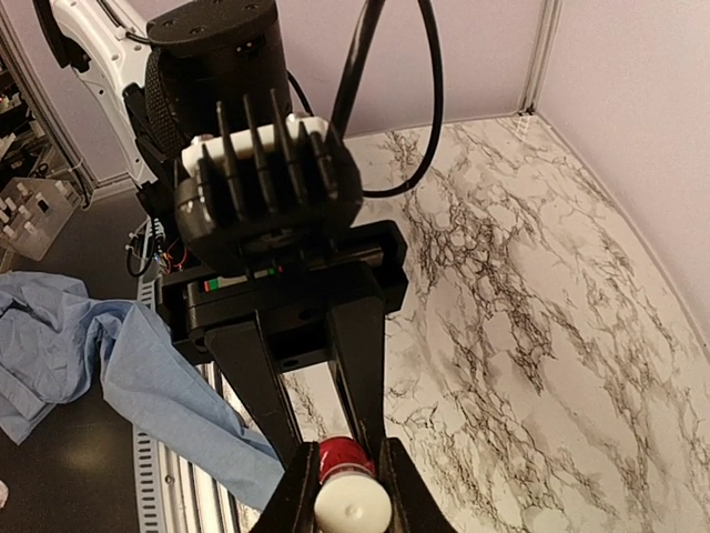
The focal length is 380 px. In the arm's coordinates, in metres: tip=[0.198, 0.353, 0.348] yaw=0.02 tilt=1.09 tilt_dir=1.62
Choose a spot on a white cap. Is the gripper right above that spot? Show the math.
White cap: at (353, 504)
Going straight down, the gripper lands at: (362, 495)
Error right in the image: about 0.002 m
Error up in the image: about -0.014 m
Image right, in the arm's axes = (cos(yaw), sin(yaw)) = (cos(0.02), sin(0.02)) = (1.000, 0.020)
Image up, in the arm's axes = (-sin(yaw), cos(yaw)) = (-0.020, 1.000)
Move = error right * image right + error up * image up = 0.002 * (1.000, 0.020) + (-0.014) * (-0.020, 1.000) = (0.002, -0.014) m
Target = tip + move = (0.198, 0.353) + (0.002, -0.014) = (0.200, 0.339) m
Length of the move = sqrt(0.002^2 + (-0.014)^2) = 0.014 m
Lined up (within 0.02 m)? 0.014 < 0.02, so yes
